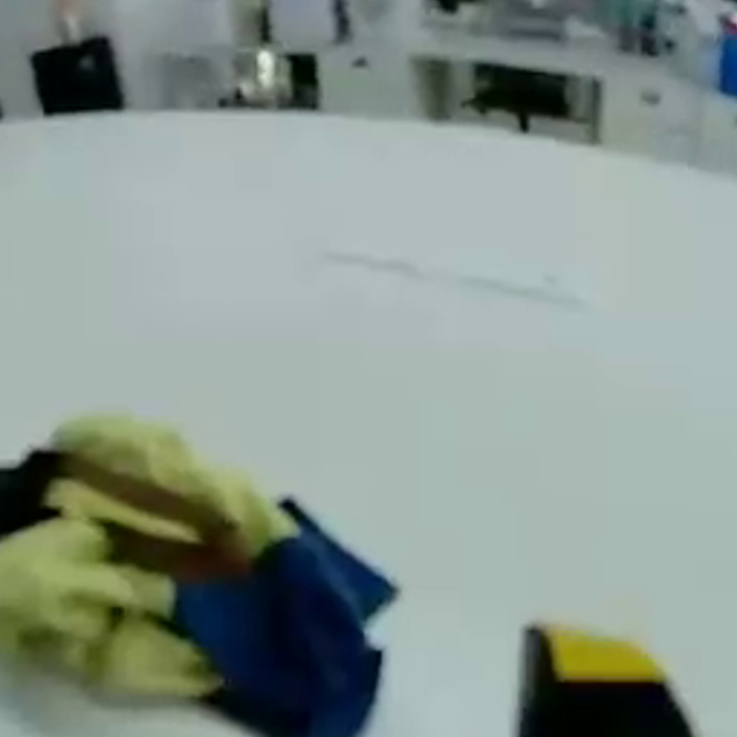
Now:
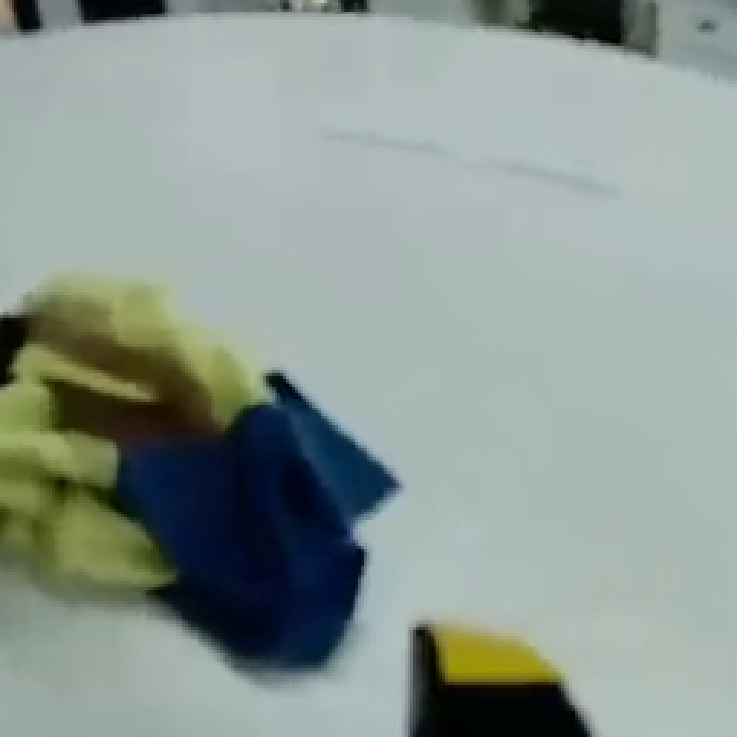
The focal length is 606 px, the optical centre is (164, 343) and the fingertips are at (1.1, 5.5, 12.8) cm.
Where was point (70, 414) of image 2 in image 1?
[121, 551]
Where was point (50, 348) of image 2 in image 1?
[88, 485]
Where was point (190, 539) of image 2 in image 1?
[235, 653]
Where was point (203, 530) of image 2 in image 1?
[246, 645]
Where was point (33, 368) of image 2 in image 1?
[80, 507]
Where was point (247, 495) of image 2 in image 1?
[283, 615]
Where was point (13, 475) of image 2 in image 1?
[74, 606]
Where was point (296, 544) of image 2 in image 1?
[326, 651]
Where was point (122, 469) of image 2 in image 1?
[178, 600]
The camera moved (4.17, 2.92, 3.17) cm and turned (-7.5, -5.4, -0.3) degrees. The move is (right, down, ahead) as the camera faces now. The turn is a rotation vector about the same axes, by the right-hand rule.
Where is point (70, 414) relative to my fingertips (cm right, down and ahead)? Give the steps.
Same point in image 1: (121, 551)
Lens distortion: small
With the camera's turn undone = (121, 551) rotated by (7.5, 5.4, 0.3) degrees = (178, 465)
Disparity in x = 178 − 70 = 108 px
Pixels from centre = 178 − 164 = 14 px
Depth = (focal length × move right − pixels from centre × move ahead) / disparity = (606 × 4.17 − 14 × 3.17) / 108 = (2527.02 − 44.38) / 108 = 2482.64 / 108 = 23.0 cm
Right of the camera = (x − centre x) × depth / focal length = (70 − 164) × 23.0 / 606 = -3.6 cm
Down from the camera = (y − centre y) × depth / focal length = (414 − 343) × 23.0 / 606 = 2.7 cm
From the fingertips = (right, down, depth) − fingertips = (-3.6, 2.7, 23.0) − (1.1, 5.5, 12.8) = (-4.7, -2.8, 10.2) cm
Would closing now pinch that exact spot? no
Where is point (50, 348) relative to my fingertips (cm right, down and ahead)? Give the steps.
Same point in image 1: (88, 485)
Lens distortion: small
With the camera's turn undone = (88, 485) rotated by (7.5, 5.4, 0.3) degrees = (146, 402)
Disparity in x = 146 − 50 = 96 px
Pixels from centre = 146 − 164 = -18 px
Depth = (focal length × move right − pixels from centre × move ahead) / disparity = (606 × 4.17 − (-18) × 3.17) / 96 = (2527.02 − (-57.06)) / 96 = 2584.08 / 96 = 26.9 cm
Right of the camera = (x − centre x) × depth / focal length = (50 − 164) × 26.9 / 606 = -5.1 cm
Down from the camera = (y − centre y) × depth / focal length = (348 − 343) × 26.9 / 606 = 0.2 cm
From the fingertips = (right, down, depth) − fingertips = (-5.1, 0.2, 26.9) − (1.1, 5.5, 12.8) = (-6.2, -5.3, 14.1) cm
Would closing now pinch that exact spot? no
